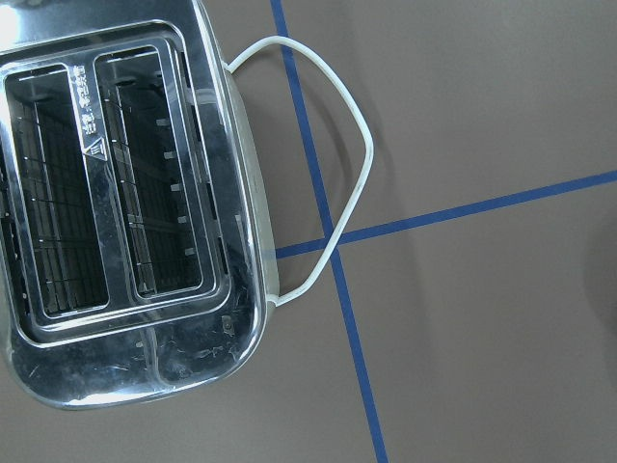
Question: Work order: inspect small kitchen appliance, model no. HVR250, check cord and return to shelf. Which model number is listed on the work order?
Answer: HVR250

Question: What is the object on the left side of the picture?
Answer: It is a toaster with a shiny metal top.

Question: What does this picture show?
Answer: A shiny two-slot toaster with a pale cord looped beside it sits on a grey surface marked with crossing blue lines.

Question: From the camera's point of view, is the spot at pixel x=385, y=185 more than 1 m away? Return a boolean.
Answer: False

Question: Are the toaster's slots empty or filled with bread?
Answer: Empty

Question: Is it the case that the chrome toaster at x=116, y=212 lies farther from the camera than the spot at pixel x=205, y=446? Return a boolean.
Answer: False

Question: What's the depth of the spot at pixel x=112, y=326 in this frame? Use m.
Answer: 0.257 m

